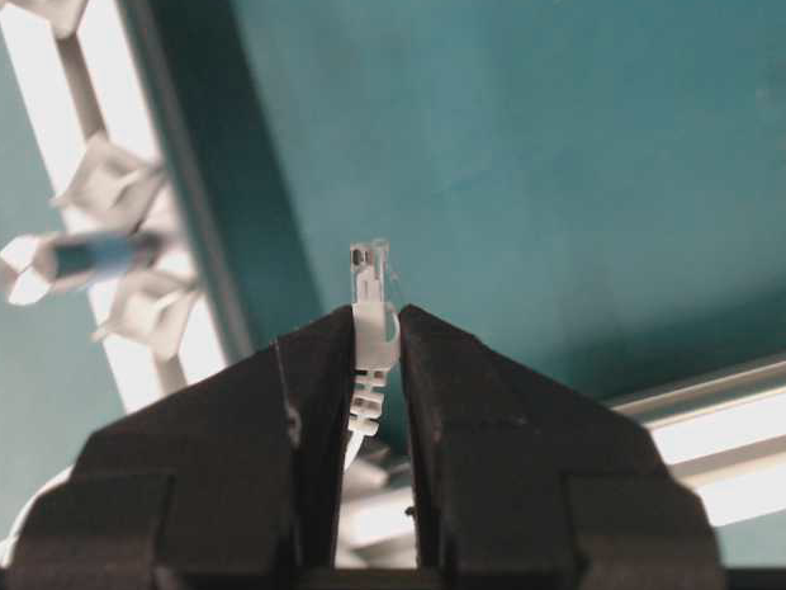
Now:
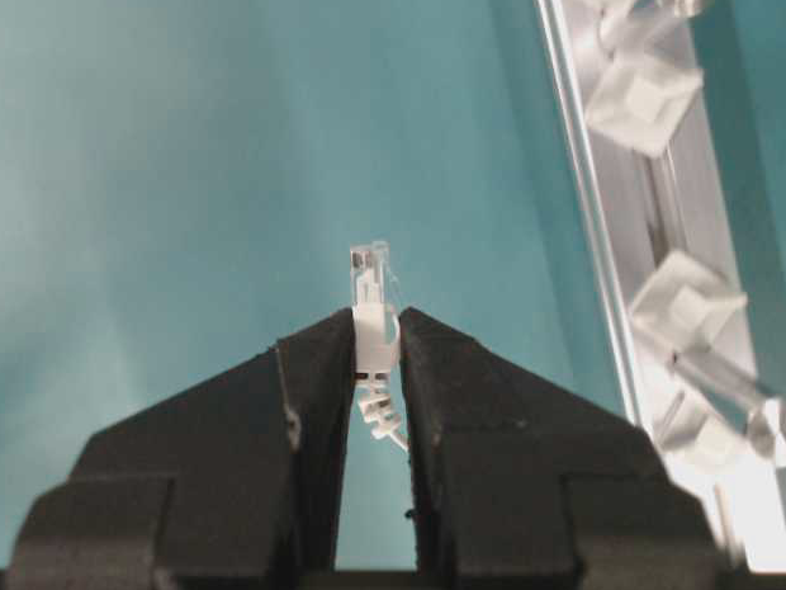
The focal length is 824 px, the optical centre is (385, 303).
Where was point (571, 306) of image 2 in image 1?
out of view
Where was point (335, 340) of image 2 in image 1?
on the gripper
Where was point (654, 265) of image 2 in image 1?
out of view
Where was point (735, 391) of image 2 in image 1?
out of view
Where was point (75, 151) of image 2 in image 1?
out of view
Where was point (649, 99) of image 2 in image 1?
out of view
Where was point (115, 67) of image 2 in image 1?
out of view
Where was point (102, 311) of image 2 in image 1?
out of view
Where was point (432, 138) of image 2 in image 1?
out of view
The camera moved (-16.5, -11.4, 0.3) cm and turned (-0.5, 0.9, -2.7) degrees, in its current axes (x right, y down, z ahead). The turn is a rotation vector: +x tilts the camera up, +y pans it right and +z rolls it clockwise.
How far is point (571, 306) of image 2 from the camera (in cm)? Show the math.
In image 1: out of view, so can't triangulate
Estimated depth ~ 23.1 cm
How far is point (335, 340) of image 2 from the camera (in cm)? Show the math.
In image 1: it moves with the camera, so can't triangulate
Estimated depth ~ 12.6 cm
